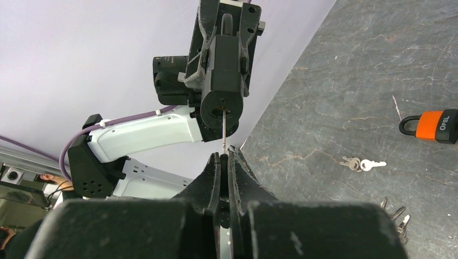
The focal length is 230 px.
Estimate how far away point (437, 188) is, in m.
0.309
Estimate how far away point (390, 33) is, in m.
0.465
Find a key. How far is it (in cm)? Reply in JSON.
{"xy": [368, 164], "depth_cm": 39.8}
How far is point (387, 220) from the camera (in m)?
0.033
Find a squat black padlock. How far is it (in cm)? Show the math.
Position in the image: (438, 121)
Edges: (428, 111), (428, 140)
Apparent size = 140 - 111 = 29 px
Actual size ≈ 4.2 cm
Depth = focal length × actual size / apparent size = 230 × 4.2 / 29 = 33.3 cm
